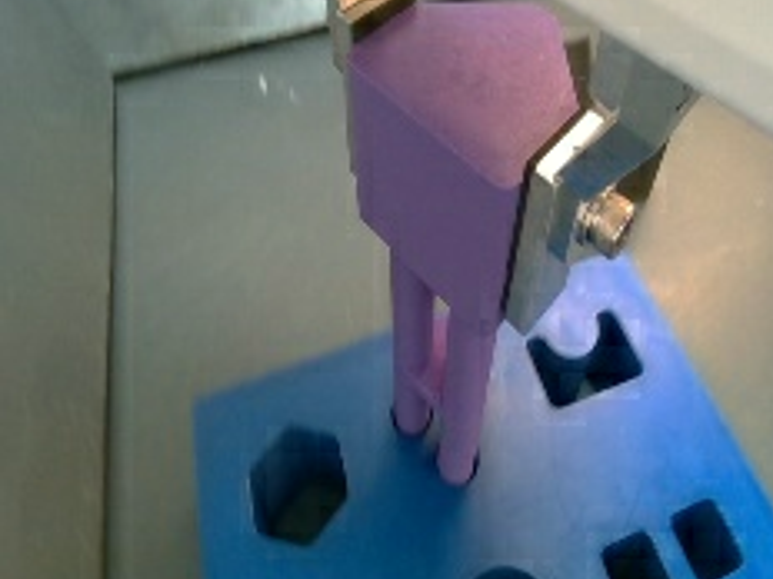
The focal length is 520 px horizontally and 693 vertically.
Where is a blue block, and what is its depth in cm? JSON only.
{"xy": [628, 530], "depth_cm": 21.1}
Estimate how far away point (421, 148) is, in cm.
12.8
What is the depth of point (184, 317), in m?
0.319
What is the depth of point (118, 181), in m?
0.378
